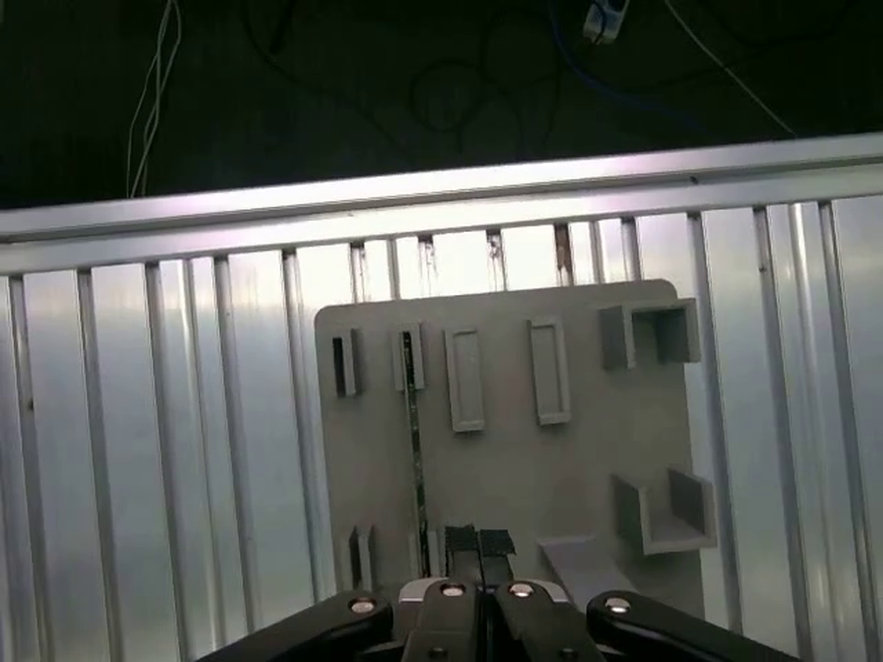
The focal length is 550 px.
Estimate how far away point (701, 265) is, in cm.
32.2
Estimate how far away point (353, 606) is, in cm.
10.8
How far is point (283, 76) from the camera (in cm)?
114.9
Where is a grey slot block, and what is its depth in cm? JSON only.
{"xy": [547, 330], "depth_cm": 30.1}
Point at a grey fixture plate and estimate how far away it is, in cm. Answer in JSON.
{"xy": [531, 426], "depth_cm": 30.8}
